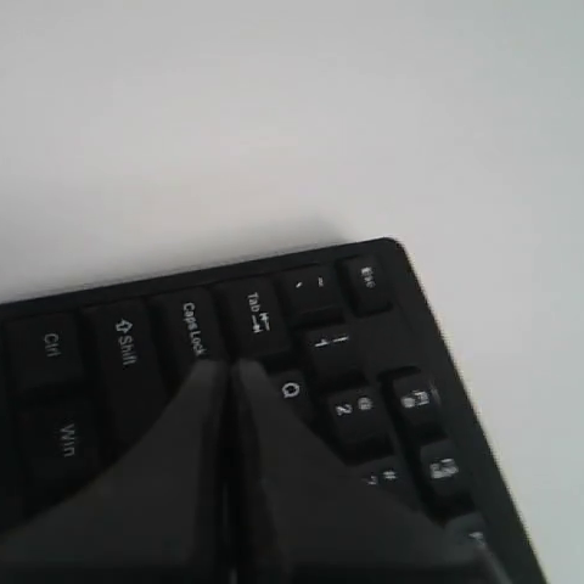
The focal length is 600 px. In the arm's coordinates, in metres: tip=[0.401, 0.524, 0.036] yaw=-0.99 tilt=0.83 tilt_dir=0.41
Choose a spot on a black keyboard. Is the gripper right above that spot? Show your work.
Black keyboard: pixel (61, 437)
Going straight down, the gripper lands at: (186, 470)
Offset right in the image ≈ -0.033 m
Offset up in the image ≈ 0.004 m
Image right, in the arm's axes = (cos(yaw), sin(yaw)) = (cos(-0.99), sin(-0.99)) = (0.549, -0.836)
Image up, in the arm's axes = (-sin(yaw), cos(yaw)) = (0.836, 0.549)
Move = offset right · image right + offset up · image up = -0.033 · (0.549, -0.836) + 0.004 · (0.836, 0.549) = (-0.015, 0.030) m
New position = tip + move = (0.401, 0.524) + (-0.015, 0.030) = (0.386, 0.554) m
Distance to move = √((-0.015)² + 0.030²) = 0.034 m
Lined up (within 0.02 m)? 0.034 ≥ 0.02, so no
